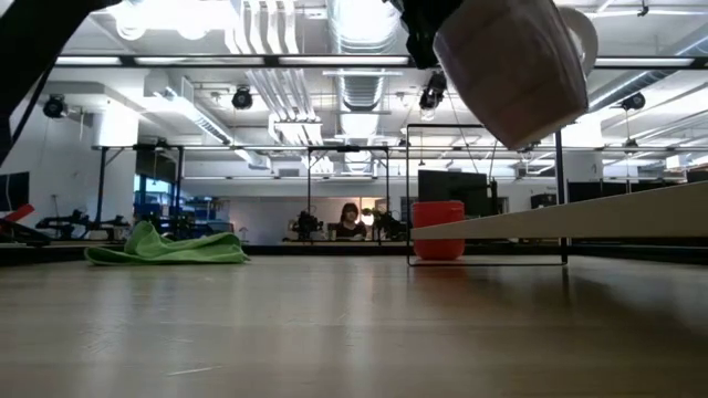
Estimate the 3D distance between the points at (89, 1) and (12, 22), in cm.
7.3
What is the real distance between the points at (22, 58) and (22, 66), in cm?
1.0
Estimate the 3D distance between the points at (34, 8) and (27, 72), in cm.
6.7
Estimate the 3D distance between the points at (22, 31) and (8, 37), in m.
0.016
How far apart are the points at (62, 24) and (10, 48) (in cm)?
5.4
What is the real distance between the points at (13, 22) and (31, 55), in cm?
3.2
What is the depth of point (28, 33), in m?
0.364
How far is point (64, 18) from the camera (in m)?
0.383
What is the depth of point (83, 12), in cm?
39.4
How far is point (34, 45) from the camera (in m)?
0.375
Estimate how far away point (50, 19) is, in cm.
37.2
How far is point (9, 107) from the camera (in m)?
0.390
